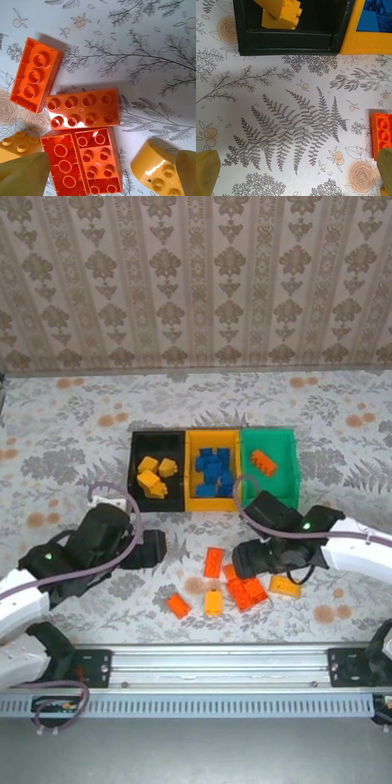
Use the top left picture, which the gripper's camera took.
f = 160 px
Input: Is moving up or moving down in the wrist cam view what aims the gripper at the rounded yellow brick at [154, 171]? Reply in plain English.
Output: To point right at the rounded yellow brick at [154, 171], the image-frame shift for the gripper is down.
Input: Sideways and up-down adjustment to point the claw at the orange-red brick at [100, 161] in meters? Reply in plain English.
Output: To point right at the orange-red brick at [100, 161], I need to shift 0.011 m to the left and 0.040 m down.
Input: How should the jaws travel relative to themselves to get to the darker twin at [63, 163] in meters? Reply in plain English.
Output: To bring the fingertips to the darker twin at [63, 163], the gripper must move 0.046 m to the left, 0.047 m down and 0.040 m forward.
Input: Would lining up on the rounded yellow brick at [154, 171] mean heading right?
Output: Yes.
